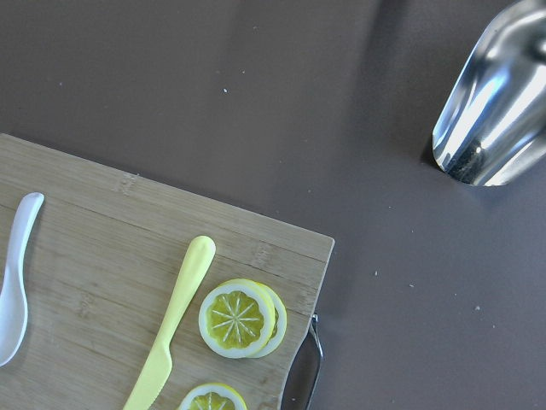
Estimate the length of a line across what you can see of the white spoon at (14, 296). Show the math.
Real span ≈ 14.8 cm
Edge pixels: (6, 362), (29, 194)
Apparent span = √((29 - 6)² + (362 - 194)²) = 170 px
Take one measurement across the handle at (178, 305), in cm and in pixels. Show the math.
Real span ≈ 9.5 cm
Edge pixels: (163, 344), (207, 236)
Apparent span = √((207 - 163)² + (344 - 236)²) = 117 px
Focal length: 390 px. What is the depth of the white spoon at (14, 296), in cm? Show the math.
Depth = focal length × real span / apparent span = 390 × 14.8 / 170 = 34.0 cm
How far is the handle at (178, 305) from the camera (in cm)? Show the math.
Depth = focal length × real span / apparent span = 390 × 9.5 / 117 = 31.7 cm
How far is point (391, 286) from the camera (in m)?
0.324
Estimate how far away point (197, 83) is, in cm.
36.7
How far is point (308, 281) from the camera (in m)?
0.319
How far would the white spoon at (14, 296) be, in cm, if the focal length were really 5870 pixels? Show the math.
Depth = focal length × real span / apparent span = 5870 × 14.8 / 170 = 511.0 cm
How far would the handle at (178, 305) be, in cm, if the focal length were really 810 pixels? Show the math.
Depth = focal length × real span / apparent span = 810 × 9.5 / 117 = 65.8 cm
